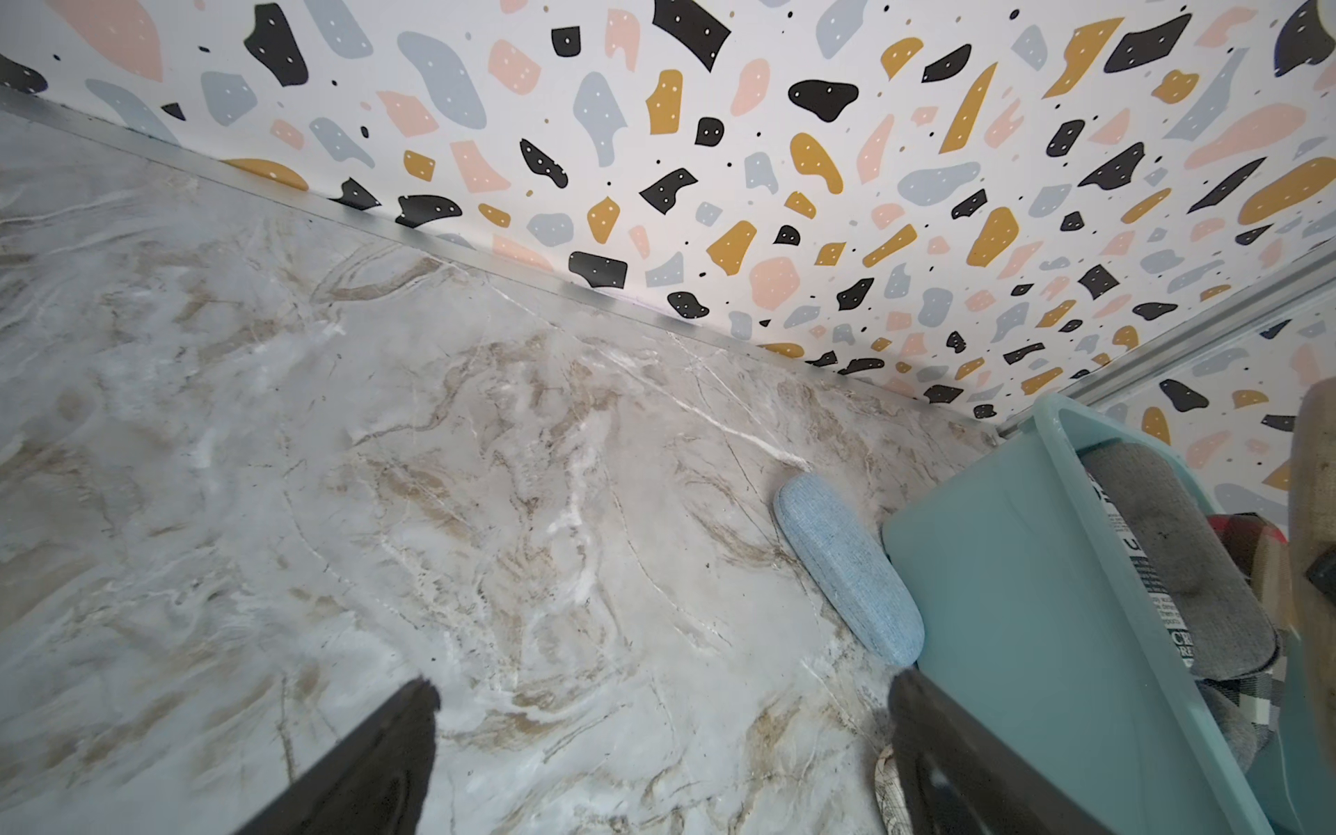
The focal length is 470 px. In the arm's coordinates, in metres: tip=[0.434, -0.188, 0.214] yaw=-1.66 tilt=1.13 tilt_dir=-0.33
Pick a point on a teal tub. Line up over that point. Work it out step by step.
Teal tub: at (1051, 650)
Where the gripper would land: (488, 751)
Error right in the image ~ 0.325 m
Error up in the image ~ 0.051 m
Image right, in the arm's axes = (cos(yaw), sin(yaw)) = (cos(-1.66), sin(-1.66)) = (-0.089, -0.996)
Image up, in the arm's axes = (-sin(yaw), cos(yaw)) = (0.996, -0.089)
Move = error right * image right + error up * image up = 0.325 * (-0.089, -0.996) + 0.051 * (0.996, -0.089) = (0.022, -0.328) m
Target = tip + move = (0.434, -0.188) + (0.022, -0.328) = (0.456, -0.516) m
Length of the move = sqrt(0.022**2 + (-0.328)**2) = 0.329 m
Lined up already (within 0.02 m)? 0.329 >= 0.02, so no
